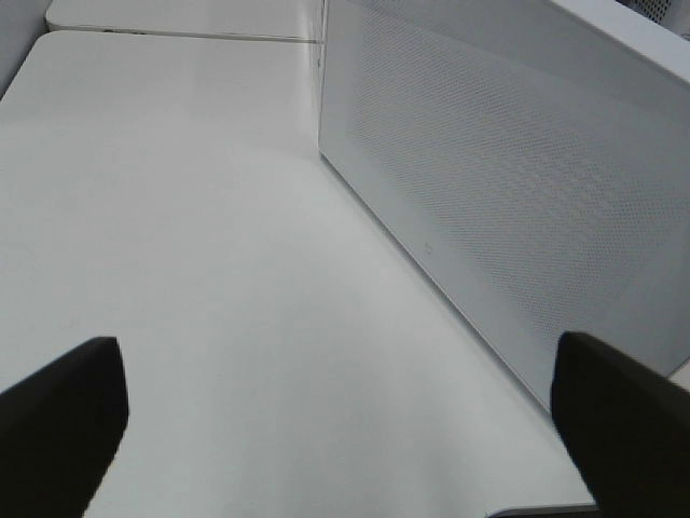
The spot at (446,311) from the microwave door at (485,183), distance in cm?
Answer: 12.5
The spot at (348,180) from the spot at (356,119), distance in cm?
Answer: 7.0
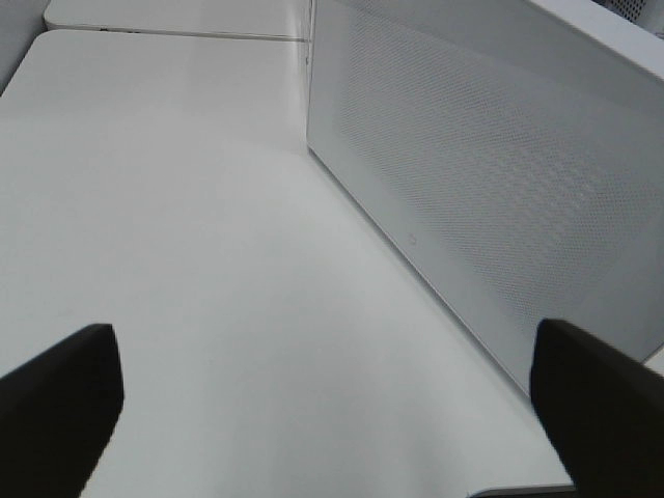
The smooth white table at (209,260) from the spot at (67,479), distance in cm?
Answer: 34.6
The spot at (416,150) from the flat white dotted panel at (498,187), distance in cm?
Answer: 7.8
